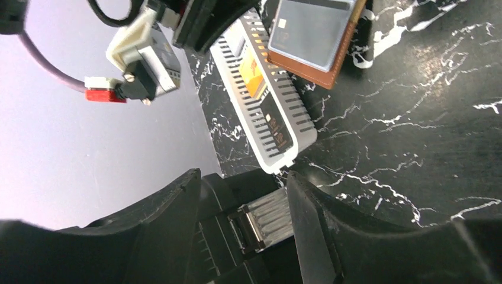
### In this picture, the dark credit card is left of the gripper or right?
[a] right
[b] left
[a] right

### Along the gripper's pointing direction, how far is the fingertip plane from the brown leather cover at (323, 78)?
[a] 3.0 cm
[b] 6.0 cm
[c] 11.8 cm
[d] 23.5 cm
[c] 11.8 cm

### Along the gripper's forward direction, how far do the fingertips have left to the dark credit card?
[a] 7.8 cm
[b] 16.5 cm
[b] 16.5 cm

